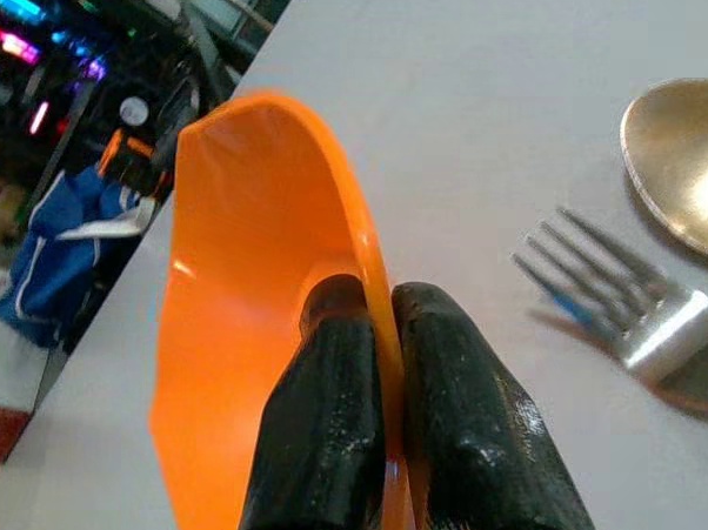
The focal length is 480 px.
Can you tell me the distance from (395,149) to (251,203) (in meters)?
0.083

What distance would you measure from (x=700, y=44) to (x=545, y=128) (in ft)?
0.149

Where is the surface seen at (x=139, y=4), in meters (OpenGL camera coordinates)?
(-0.457, 0.556, -0.999)

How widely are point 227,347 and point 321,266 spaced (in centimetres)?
6.4

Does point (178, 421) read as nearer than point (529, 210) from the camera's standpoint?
No

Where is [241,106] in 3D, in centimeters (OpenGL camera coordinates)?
(-3.1, 4.3, -12.8)

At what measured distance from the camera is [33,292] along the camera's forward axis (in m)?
0.700

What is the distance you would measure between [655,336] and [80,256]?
2.464ft

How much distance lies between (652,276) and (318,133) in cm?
8.7

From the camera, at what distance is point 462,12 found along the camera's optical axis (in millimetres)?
234

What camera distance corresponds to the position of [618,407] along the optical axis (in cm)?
11.2

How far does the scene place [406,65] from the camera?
253mm

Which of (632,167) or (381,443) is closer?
(381,443)

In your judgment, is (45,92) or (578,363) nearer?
(578,363)

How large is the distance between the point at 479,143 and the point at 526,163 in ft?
0.090

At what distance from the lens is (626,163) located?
0.128 meters

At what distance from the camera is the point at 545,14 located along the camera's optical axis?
0.616 feet

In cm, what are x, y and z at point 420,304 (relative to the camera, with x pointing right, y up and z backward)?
(1.1, -0.7, -8.0)

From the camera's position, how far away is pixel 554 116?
162mm

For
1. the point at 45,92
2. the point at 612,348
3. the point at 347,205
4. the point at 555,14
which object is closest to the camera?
the point at 347,205

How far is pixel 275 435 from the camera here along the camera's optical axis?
62mm

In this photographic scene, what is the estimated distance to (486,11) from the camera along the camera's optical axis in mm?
219

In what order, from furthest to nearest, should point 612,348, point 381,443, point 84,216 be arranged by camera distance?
point 84,216, point 612,348, point 381,443
